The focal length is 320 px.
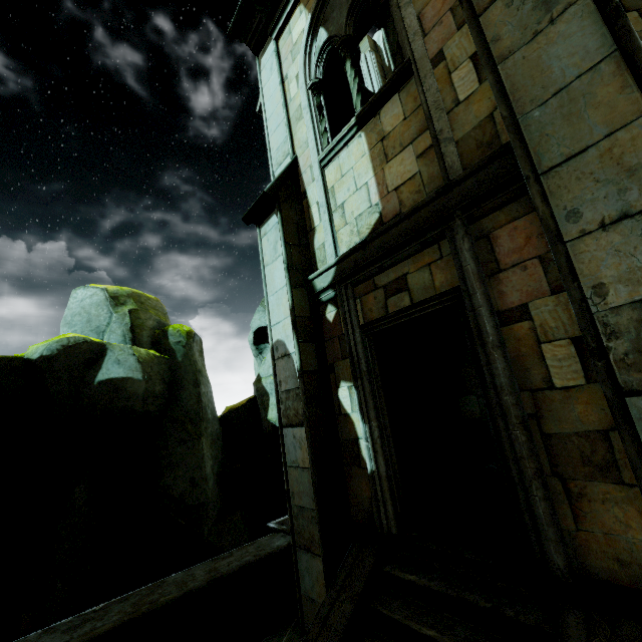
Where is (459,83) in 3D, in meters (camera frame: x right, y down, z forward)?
(1.54, -2.63, 3.55)

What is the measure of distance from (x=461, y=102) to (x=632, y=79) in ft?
5.73

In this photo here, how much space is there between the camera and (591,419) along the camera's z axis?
2.54m

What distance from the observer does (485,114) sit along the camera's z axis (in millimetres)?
3320

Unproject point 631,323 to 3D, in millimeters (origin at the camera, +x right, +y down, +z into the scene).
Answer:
(1948, 16, 2014)

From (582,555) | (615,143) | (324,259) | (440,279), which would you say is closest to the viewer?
(615,143)

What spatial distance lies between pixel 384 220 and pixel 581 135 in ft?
7.45

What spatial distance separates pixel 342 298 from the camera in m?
4.72

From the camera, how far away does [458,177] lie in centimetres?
326

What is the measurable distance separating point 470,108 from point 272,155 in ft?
14.3

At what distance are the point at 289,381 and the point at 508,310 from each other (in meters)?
3.16

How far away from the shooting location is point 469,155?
3.43 metres

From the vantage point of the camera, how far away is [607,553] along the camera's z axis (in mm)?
2432

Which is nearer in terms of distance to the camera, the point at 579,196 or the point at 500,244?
the point at 579,196

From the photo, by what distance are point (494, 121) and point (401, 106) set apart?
140 cm

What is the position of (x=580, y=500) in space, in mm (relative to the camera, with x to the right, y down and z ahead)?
(2078, 1435, 2572)

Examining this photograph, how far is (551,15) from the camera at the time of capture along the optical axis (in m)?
2.44

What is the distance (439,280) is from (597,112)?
1813mm

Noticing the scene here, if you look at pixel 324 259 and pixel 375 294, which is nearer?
pixel 375 294

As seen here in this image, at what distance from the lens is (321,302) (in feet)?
17.0

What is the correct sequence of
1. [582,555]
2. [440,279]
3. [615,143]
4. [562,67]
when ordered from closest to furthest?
[615,143] < [562,67] < [582,555] < [440,279]

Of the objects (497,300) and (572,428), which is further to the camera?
(497,300)

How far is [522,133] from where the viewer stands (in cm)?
255
